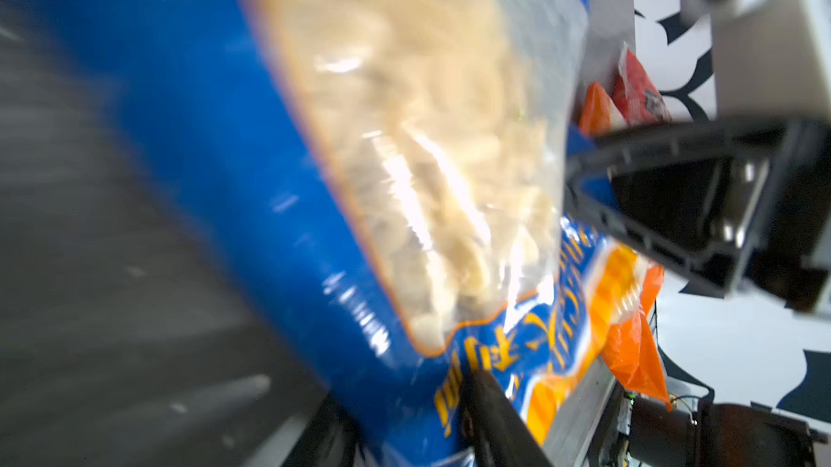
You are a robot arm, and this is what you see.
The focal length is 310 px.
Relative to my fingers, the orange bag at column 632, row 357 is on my right.
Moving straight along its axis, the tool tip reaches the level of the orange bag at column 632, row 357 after 14.5 centimeters.
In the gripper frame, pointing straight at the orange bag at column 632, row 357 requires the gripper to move down.
